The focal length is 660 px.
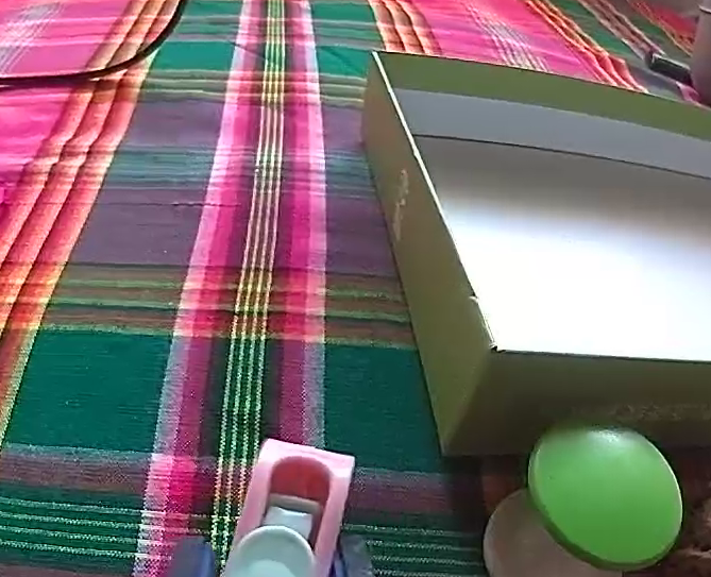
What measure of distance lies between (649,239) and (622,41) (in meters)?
0.273

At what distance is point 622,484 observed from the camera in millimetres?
112

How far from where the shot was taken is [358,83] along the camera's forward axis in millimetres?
282

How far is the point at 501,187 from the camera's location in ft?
0.756

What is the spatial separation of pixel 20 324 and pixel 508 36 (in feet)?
1.050

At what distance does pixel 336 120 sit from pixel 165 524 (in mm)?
176

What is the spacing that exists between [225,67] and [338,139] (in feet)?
0.254

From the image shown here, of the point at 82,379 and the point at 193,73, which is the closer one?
the point at 82,379

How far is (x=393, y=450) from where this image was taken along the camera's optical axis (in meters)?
0.146

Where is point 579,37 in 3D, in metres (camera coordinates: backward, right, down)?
(-0.407, 0.155, -0.173)

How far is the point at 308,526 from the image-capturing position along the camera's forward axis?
4.26 inches

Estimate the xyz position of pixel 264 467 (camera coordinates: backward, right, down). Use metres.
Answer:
(-0.114, -0.016, 0.032)

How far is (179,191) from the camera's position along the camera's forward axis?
20.8 cm

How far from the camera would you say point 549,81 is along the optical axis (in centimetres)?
23.8

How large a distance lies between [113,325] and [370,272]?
0.074 m

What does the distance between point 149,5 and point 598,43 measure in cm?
28.9

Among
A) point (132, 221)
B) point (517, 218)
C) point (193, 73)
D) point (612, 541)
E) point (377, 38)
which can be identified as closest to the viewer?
point (612, 541)

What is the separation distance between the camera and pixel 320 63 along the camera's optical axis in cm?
29.4

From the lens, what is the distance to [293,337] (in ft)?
0.548

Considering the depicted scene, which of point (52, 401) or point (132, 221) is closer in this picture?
point (52, 401)

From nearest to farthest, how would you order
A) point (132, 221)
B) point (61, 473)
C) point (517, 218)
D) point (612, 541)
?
point (612, 541) → point (61, 473) → point (132, 221) → point (517, 218)

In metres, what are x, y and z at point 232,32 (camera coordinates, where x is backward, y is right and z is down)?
(-0.317, -0.059, -0.134)

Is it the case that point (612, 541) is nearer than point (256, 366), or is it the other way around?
point (612, 541)
